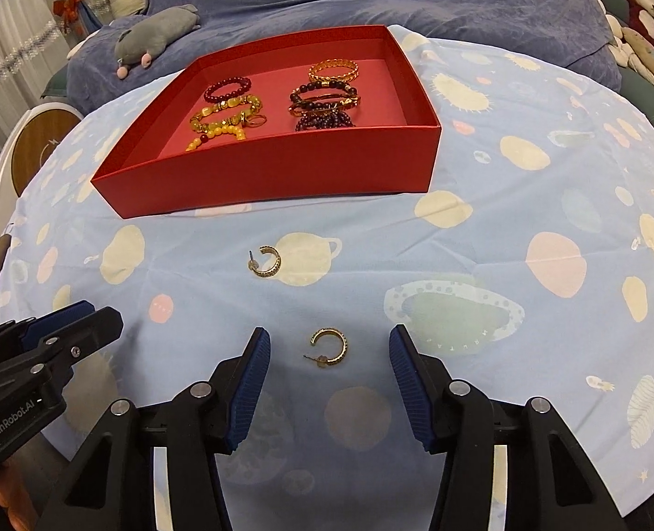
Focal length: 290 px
The spot at (x=196, y=57) is at a depth of 698 millimeters.
Seen from the camera, the red box seen at (x=283, y=175) lies at a depth of 158 millimeters.
The picture puts the spot at (x=124, y=107) at a depth of 372 millimeters.
The distance from the camera to the spot at (x=218, y=167) comes out to 153 millimeters.
In this photo, of the spot at (x=527, y=387) and the spot at (x=162, y=376), the one closer to the camera is the spot at (x=527, y=387).
The range from the camera to the spot at (x=571, y=289) is 121 millimeters.
